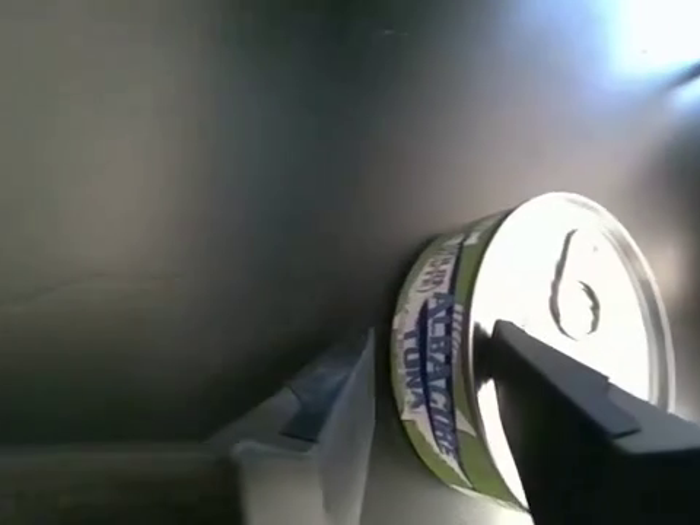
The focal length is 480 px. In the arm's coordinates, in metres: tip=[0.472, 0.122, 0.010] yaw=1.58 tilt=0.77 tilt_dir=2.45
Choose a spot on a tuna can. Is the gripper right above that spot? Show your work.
Tuna can: pixel (429, 366)
Going straight down, the gripper lands at: (438, 343)
Gap right in the image: about -0.004 m
Gap up in the image: about -0.005 m
Image right, in the arm's axes = (cos(yaw), sin(yaw)) = (cos(1.58), sin(1.58)) = (-0.009, 1.000)
Image up, in the arm's axes = (-sin(yaw), cos(yaw)) = (-1.000, -0.009)
Move = gap right * image right + gap up * image up = -0.004 * (-0.009, 1.000) + (-0.005) * (-1.000, -0.009) = (0.005, -0.004) m
New position = tip + move = (0.472, 0.122) + (0.005, -0.004) = (0.477, 0.118) m
Distance to move = sqrt(0.005^2 + (-0.004)^2) = 0.006 m
Lined up (within 0.02 m)? 0.006 < 0.02, so yes
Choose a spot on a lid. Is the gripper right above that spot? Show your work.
Lid: pixel (575, 293)
Going straight down, the gripper lands at: (438, 343)
Gap right in the image: about 0.032 m
Gap up in the image: about 0.013 m
Image right, in the arm's axes = (cos(yaw), sin(yaw)) = (cos(1.58), sin(1.58)) = (-0.009, 1.000)
Image up, in the arm's axes = (-sin(yaw), cos(yaw)) = (-1.000, -0.009)
Move = gap right * image right + gap up * image up = 0.032 * (-0.009, 1.000) + 0.013 * (-1.000, -0.009) = (-0.013, 0.032) m
New position = tip + move = (0.472, 0.122) + (-0.013, 0.032) = (0.459, 0.154) m
Distance to move = sqrt((-0.013)^2 + 0.032^2) = 0.035 m
Lined up (within 0.02 m)? 0.035 >= 0.02, so no
